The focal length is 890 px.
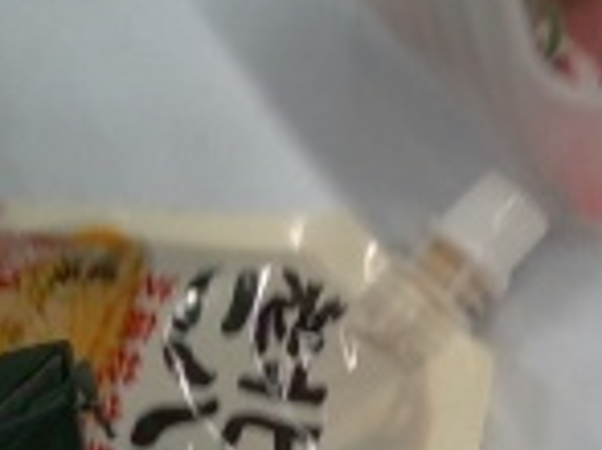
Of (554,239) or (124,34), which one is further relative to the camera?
(124,34)

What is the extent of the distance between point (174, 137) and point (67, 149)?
0.101 ft

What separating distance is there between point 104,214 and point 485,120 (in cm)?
9.6

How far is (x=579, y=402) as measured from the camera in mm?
164

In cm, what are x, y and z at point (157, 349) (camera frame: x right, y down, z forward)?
(-2.8, 2.5, 18.0)

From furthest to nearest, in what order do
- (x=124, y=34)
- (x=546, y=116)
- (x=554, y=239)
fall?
(x=124, y=34), (x=554, y=239), (x=546, y=116)

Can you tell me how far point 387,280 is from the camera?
178 mm

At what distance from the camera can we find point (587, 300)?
178mm

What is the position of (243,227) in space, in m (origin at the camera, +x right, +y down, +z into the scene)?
(-0.012, 0.001, 0.210)

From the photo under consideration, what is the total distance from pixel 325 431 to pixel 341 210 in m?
0.063

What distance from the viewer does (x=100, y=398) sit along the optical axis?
0.177 m

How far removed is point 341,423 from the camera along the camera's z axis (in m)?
0.167

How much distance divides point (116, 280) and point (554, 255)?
94 mm

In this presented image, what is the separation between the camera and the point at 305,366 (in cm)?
17.4

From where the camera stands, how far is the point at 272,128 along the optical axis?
238 millimetres

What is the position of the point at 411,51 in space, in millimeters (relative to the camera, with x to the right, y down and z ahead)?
(29, -45, 235)

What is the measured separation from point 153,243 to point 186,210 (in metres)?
0.018

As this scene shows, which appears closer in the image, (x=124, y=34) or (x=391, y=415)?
(x=391, y=415)

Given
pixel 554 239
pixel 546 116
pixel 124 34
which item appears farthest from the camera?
pixel 124 34

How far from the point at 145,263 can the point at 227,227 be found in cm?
2.2

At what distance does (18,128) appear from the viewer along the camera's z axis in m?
0.267

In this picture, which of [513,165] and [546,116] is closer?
[546,116]

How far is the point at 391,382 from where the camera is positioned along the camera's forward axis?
0.549 feet
